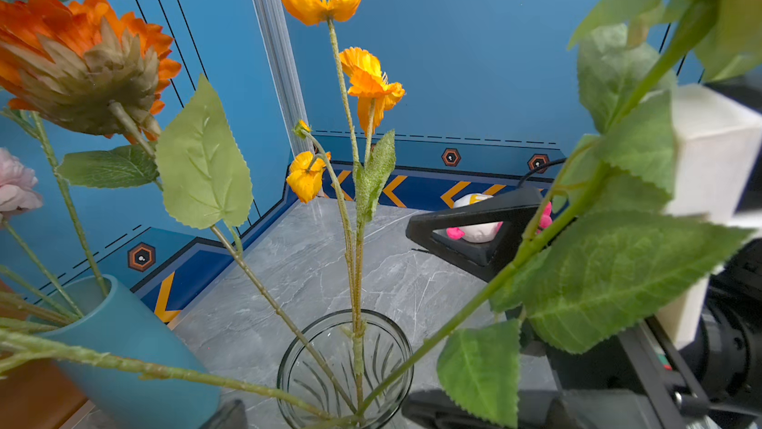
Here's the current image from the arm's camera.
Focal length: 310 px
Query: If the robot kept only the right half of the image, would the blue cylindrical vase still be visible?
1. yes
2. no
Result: 2
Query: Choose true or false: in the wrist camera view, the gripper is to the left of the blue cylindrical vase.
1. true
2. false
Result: 2
